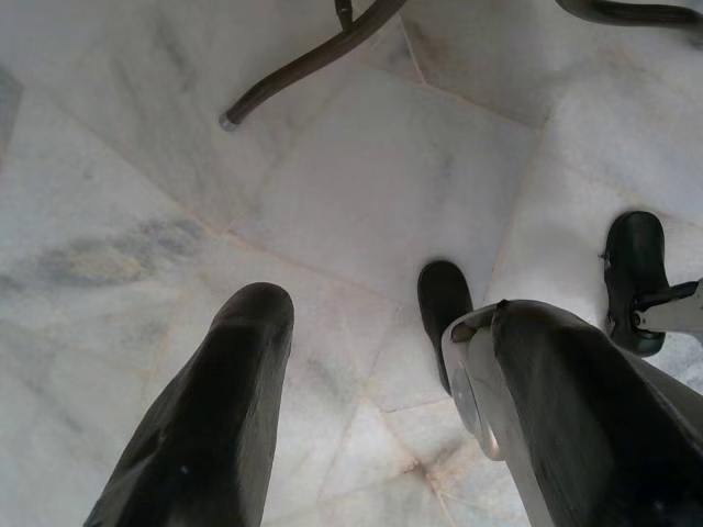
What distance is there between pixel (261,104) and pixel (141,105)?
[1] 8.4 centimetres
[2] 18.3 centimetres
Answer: [2] 18.3 centimetres
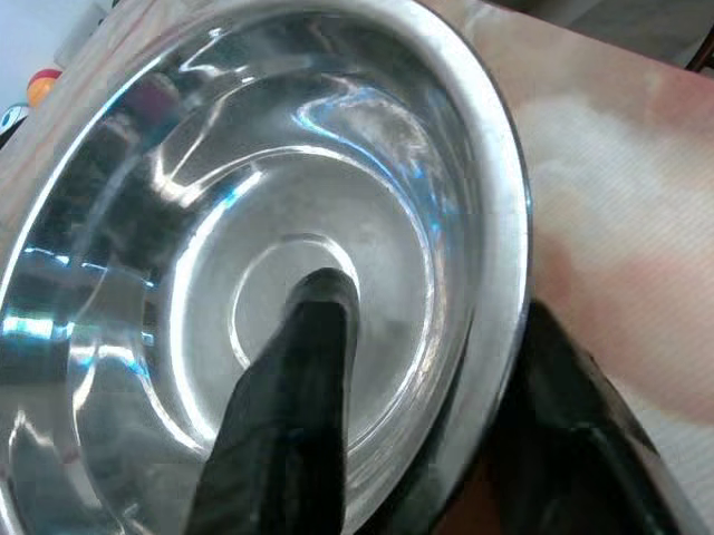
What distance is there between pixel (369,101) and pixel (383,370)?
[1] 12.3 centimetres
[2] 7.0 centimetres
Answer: [2] 7.0 centimetres
